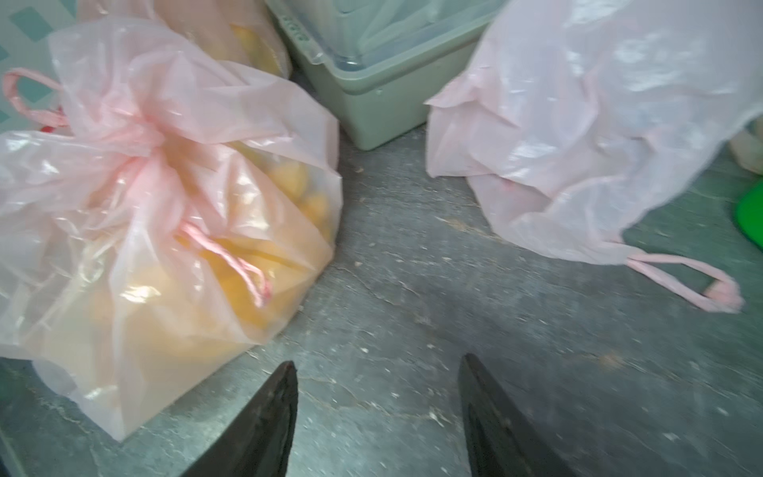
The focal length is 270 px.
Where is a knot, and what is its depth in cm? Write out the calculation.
Location: (140, 136)
Endpoints: (127, 154), (128, 123)
Apparent size = sqrt((128 - 127)^2 + (154 - 123)^2) = 31 px
Physical size ≈ 1.6 cm
Depth = focal length * physical size / apparent size = 270 * 1.6 / 31 = 13.9 cm
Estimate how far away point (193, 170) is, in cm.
16.0
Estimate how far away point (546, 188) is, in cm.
21.5
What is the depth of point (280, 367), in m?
0.085
